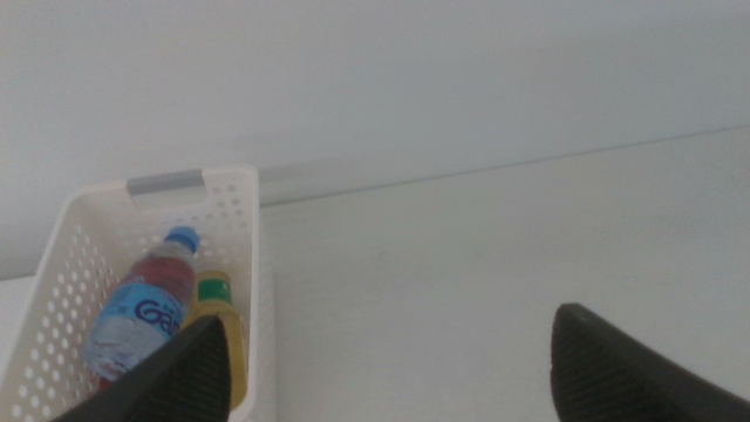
1. Teleop check — nudging the hand 0.16 metres forward, would it still be short of the bottle at [138, 320]? Return JSON.
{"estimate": true}
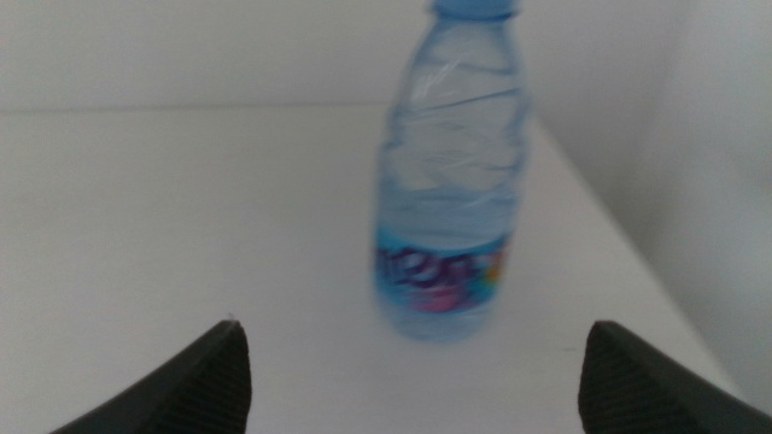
2. Teleop check — nudging the hand 0.06 metres forward, would it still be short of the bottle at [451, 264]? Return JSON.
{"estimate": true}
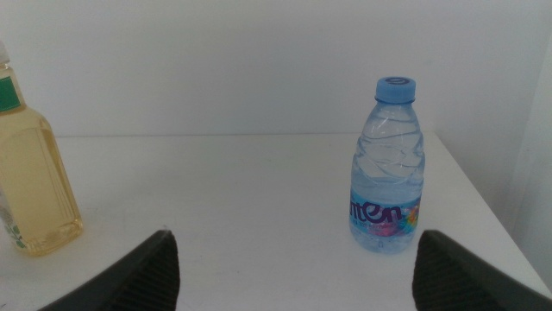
3. Teleop check — nudging the hand 0.31 metres forward, would it still be short of the bottle at [390, 158]? Return JSON.
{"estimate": false}
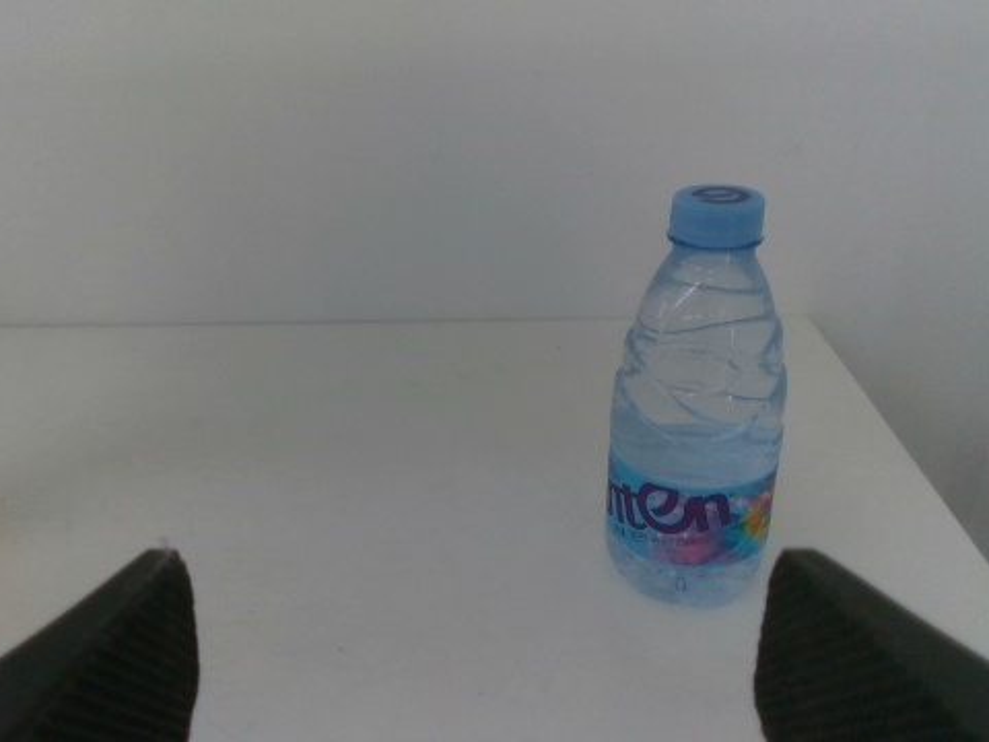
4. Teleop check — nudging the hand 0.4 metres forward, would it still be short of the bottle at [701, 378]? Return JSON.
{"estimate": false}
